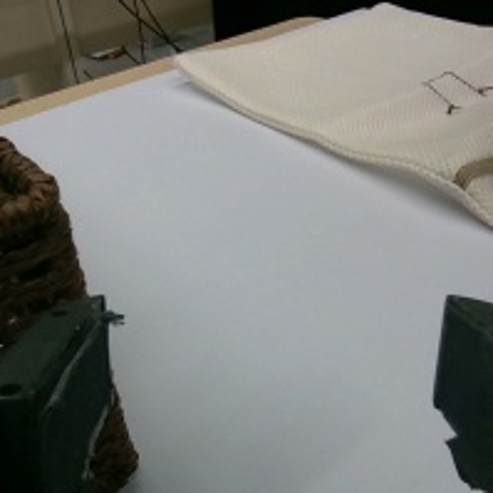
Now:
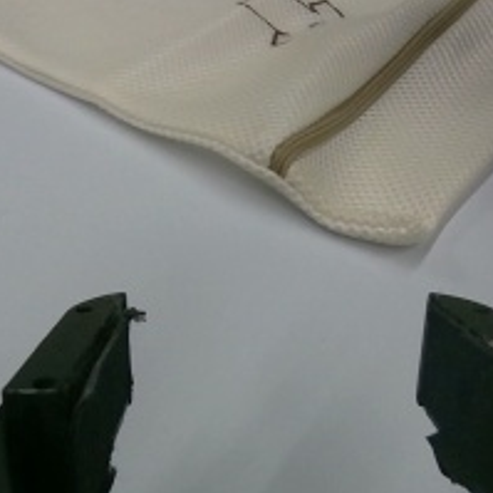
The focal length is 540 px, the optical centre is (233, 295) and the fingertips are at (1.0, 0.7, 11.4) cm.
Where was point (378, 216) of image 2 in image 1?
out of view
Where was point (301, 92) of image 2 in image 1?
[479, 137]
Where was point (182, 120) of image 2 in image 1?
[384, 150]
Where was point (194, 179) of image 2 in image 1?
[392, 191]
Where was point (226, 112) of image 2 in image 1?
[418, 147]
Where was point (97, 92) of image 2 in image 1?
[316, 131]
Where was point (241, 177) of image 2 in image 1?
[429, 192]
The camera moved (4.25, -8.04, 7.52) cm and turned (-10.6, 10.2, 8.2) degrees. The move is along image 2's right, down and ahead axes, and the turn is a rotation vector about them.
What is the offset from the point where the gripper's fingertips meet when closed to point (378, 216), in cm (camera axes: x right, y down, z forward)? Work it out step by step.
Match in image 1: out of view, so can't triangulate
Estimated depth ≈ 22.6 cm
Right of the camera = (x − centre x) × depth / focal length = (378 − 233) × 22.6 / 540 = 6.1 cm
Down from the camera = (y − centre y) × depth / focal length = (216 − 295) × 22.6 / 540 = -3.3 cm
Offset = (right, down, depth) − fingertips = (6.1, -3.3, 22.6) − (1.0, 0.7, 11.4) = (5.1, -4.0, 11.2) cm
If I closed now, would that point be between the fingertips? no
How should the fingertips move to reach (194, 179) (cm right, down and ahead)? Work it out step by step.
Match in image 1: (392, 191)
Lens distortion: small
With the camera's turn undone = (392, 191) rotated by (10.6, -10.2, -8.2) degrees = (274, 72)
Parallax in y = 72 − 179 = -107 px
Pixels from centre = 72 − 295 = -223 px
Depth = (focal length × move down − pixels from centre × move ahead) / parallax = (540 × (-8.04) − (-223) × 7.52) / (-107) = (-4341.6 − (-1676.96)) / (-107) = -2664.64 / (-107) = 24.9 cm
Right of the camera = (x − centre x) × depth / focal length = (194 − 233) × 24.9 / 540 = -1.8 cm
Down from the camera = (y − centre y) × depth / focal length = (179 − 295) × 24.9 / 540 = -5.3 cm
Offset = (right, down, depth) − fingertips = (-1.8, -5.3, 24.9) − (1.0, 0.7, 11.4) = (-2.8, -6.0, 13.5) cm
If I closed now, would that point be between the fingertips? no
